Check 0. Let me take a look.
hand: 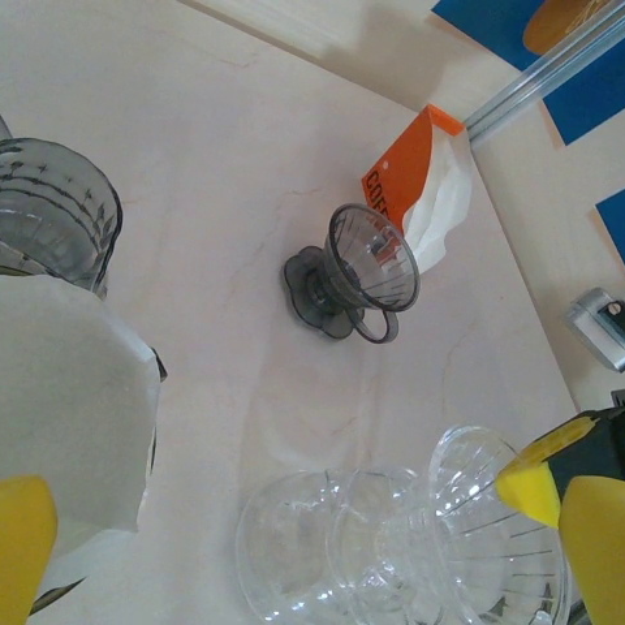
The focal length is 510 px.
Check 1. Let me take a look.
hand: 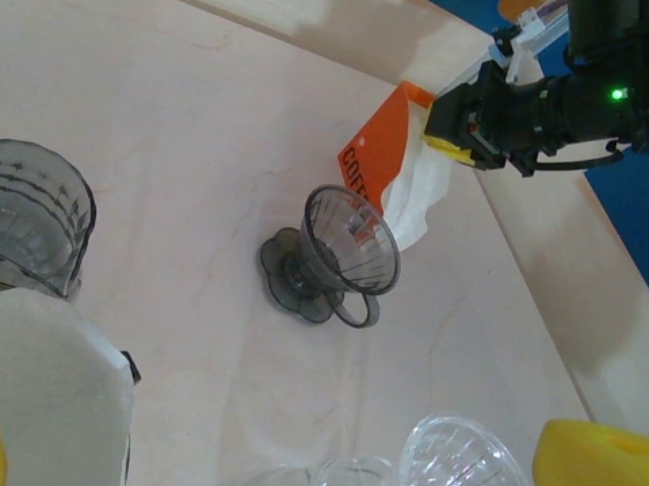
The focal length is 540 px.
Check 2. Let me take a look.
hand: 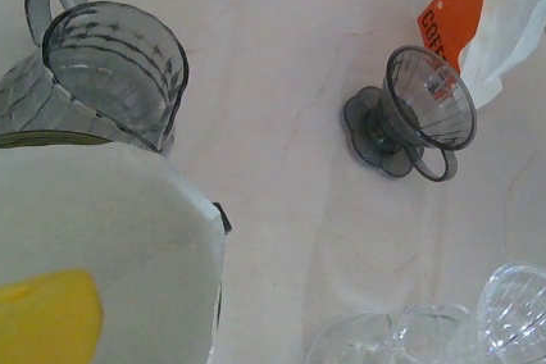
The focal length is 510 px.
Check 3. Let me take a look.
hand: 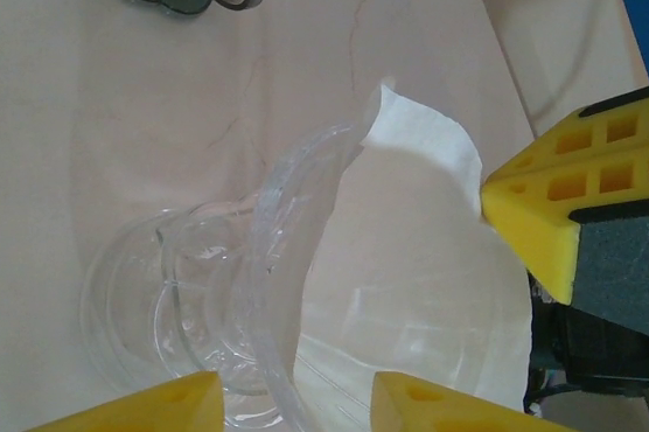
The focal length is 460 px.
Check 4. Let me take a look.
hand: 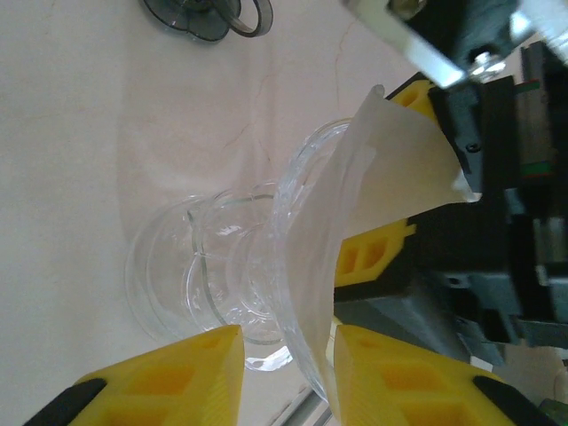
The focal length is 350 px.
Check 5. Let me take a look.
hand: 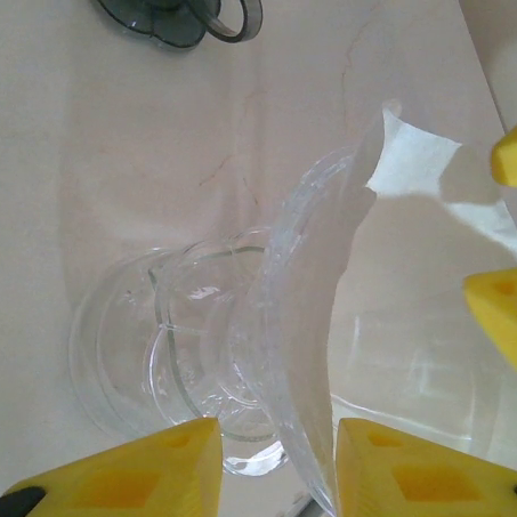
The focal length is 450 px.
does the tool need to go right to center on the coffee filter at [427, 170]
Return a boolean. True
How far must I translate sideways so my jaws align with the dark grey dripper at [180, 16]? Left by 6.2 cm
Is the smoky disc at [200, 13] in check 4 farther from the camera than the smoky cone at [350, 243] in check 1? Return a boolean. False
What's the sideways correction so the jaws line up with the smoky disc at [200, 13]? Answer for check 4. Left by 7.2 cm
